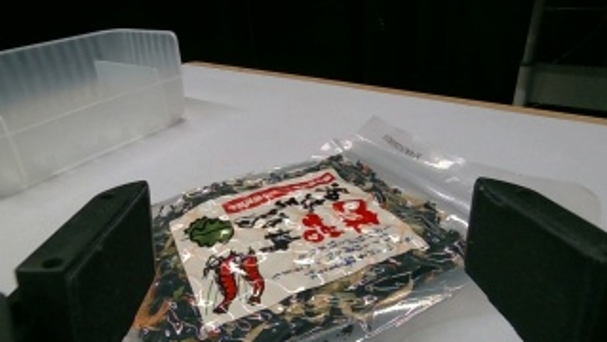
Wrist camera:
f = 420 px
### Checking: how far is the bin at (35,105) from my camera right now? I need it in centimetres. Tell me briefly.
That's 43.6 cm.

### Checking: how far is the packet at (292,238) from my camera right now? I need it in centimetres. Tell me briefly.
22.7 cm from the camera.

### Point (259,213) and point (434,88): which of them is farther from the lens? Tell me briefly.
That's point (434,88).

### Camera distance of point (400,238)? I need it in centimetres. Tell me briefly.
22.4 cm from the camera.

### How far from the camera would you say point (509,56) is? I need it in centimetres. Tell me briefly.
It's 195.4 cm away.

